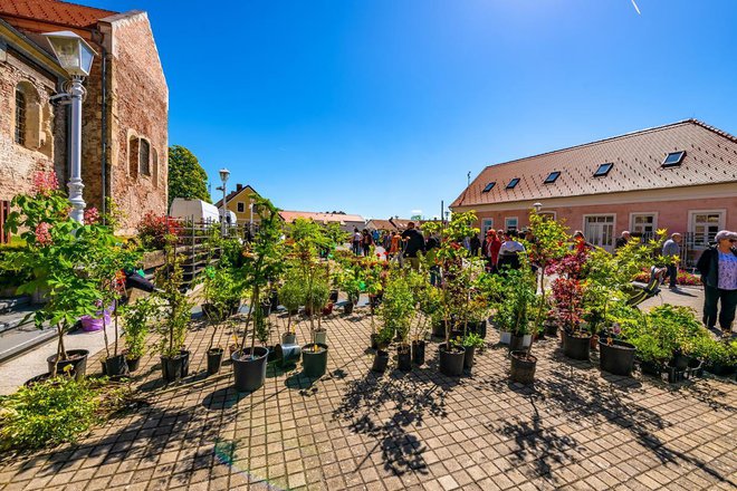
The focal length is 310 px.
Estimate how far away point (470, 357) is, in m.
4.42
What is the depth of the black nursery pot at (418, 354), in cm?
455.1
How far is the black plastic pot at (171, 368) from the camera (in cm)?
384.8
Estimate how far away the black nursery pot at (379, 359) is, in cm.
426.2
